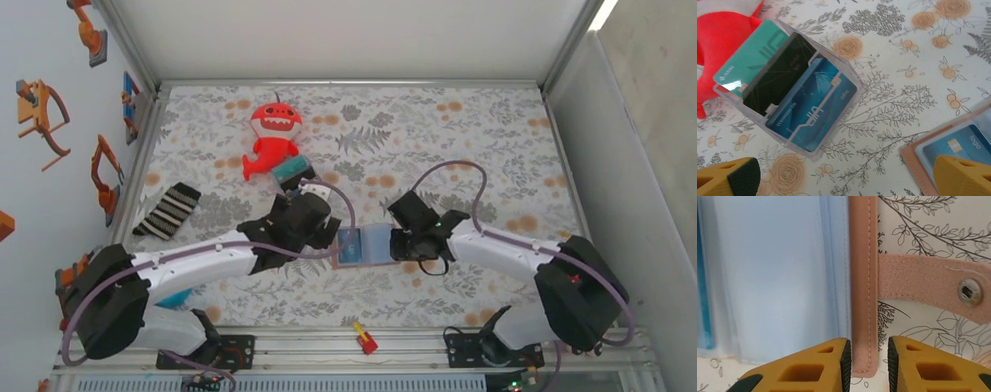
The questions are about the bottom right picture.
Which way is the card holder near (860, 239) from the fingertips, left or right, and how far? -> left: 5 mm
How far forward until the jaws are level with the card holder near (860, 239)? -> approximately 37 mm
